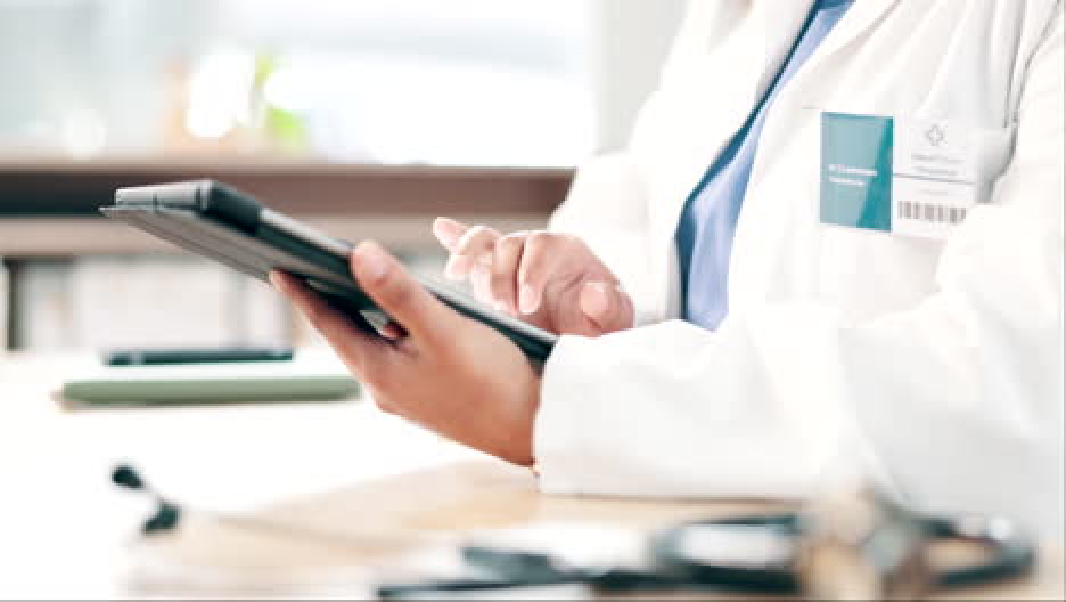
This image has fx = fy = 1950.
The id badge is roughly 0.092 meters across.
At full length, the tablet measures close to 0.209 meters.
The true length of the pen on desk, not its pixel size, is 0.141 meters.
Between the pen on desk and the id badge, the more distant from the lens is the pen on desk.
